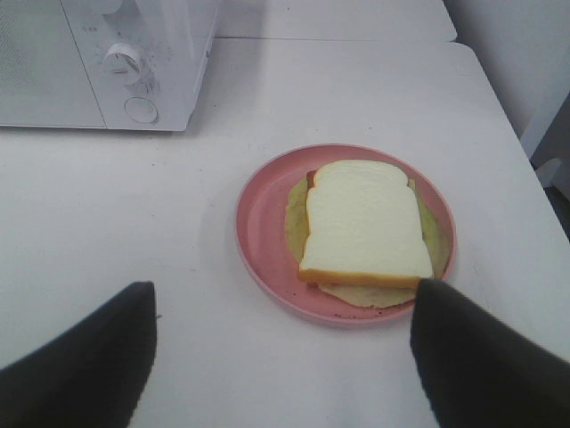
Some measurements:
Along the camera axes (x right, y down, z forward), how far is the sandwich from the camera in each direction? Give signed values in millimeters.
Answer:
(70, 36, 385)
Hey, could you tell me where the round button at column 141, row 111 sits relative to the gripper camera? Give me x, y, z in millimeters, with the axes defined as x right, y down, z forward.
Answer:
(-161, -97, 502)
